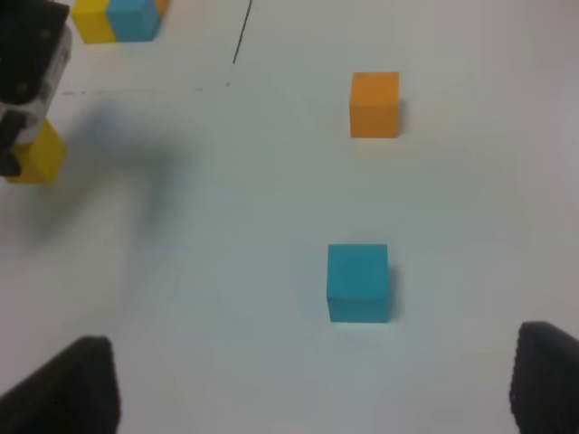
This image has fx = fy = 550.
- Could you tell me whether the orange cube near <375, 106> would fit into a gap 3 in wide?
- Yes
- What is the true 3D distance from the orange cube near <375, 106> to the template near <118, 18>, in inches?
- 11.9 in
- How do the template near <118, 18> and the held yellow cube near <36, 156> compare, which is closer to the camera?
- The held yellow cube
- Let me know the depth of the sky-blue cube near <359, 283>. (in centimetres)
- 35.7 cm
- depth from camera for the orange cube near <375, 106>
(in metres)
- 0.458 m
